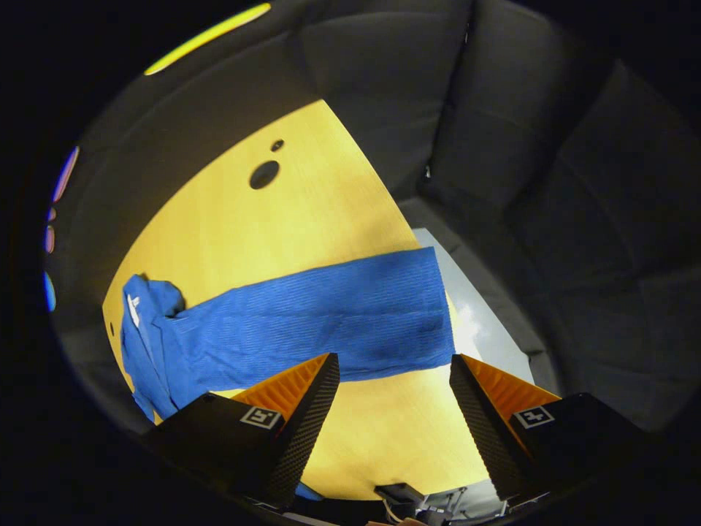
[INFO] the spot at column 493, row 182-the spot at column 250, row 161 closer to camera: the spot at column 250, row 161
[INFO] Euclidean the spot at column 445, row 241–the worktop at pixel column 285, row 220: 82.8 centimetres
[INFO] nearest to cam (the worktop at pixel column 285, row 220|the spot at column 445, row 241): the worktop at pixel column 285, row 220
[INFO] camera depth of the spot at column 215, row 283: 31.9 centimetres
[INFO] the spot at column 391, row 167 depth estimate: 73.5 centimetres
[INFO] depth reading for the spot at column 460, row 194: 74.8 centimetres
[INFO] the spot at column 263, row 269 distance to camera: 29.4 centimetres
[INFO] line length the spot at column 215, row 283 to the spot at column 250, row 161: 23.5 centimetres
